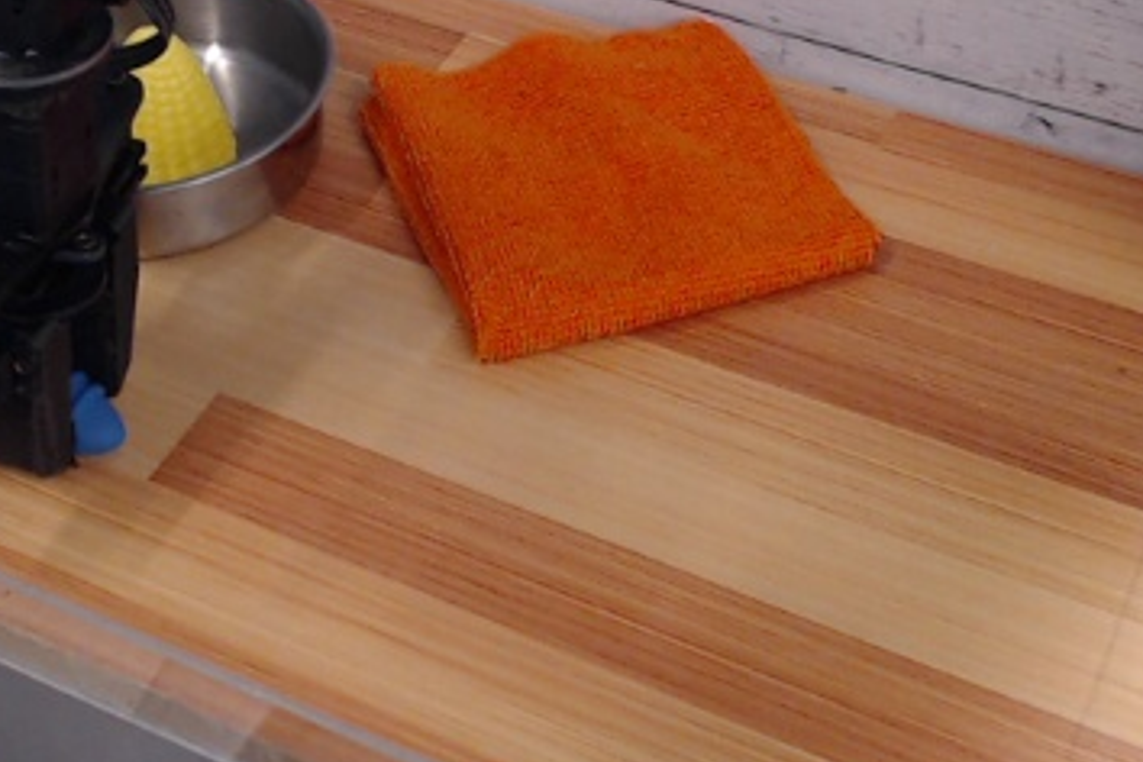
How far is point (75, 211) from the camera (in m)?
0.424
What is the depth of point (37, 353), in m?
0.415
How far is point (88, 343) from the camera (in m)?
0.470
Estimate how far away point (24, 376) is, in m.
0.418
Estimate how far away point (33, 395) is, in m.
0.422
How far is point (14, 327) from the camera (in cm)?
41.6
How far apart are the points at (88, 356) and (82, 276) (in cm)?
2.5
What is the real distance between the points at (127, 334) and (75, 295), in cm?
1.6
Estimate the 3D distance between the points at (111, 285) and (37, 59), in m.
0.082
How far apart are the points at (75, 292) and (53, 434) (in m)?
0.041
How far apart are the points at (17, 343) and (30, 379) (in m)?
0.010
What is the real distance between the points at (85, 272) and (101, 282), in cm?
0.4
